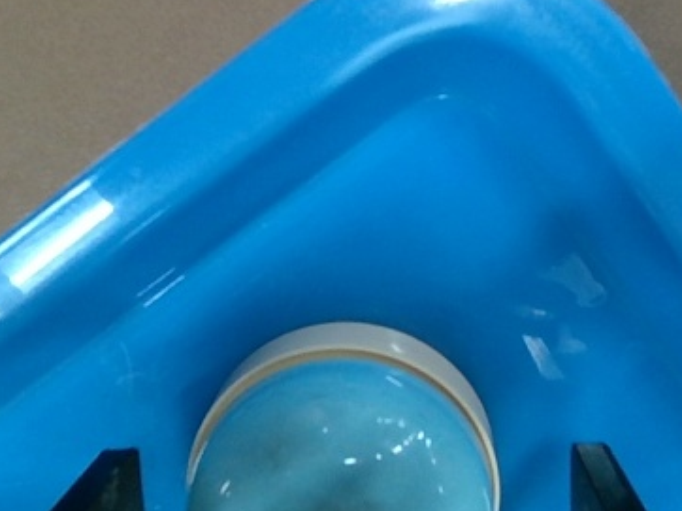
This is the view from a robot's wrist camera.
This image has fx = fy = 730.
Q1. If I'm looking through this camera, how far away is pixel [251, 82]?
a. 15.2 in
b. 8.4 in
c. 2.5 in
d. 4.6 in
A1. d

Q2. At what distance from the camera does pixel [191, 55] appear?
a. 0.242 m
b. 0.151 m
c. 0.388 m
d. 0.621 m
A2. b

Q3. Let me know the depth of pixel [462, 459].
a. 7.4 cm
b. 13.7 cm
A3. b

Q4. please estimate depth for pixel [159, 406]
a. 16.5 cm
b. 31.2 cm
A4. a

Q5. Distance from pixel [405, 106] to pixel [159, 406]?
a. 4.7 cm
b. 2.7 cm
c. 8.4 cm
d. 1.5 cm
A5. c

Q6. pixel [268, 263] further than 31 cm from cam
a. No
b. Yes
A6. a

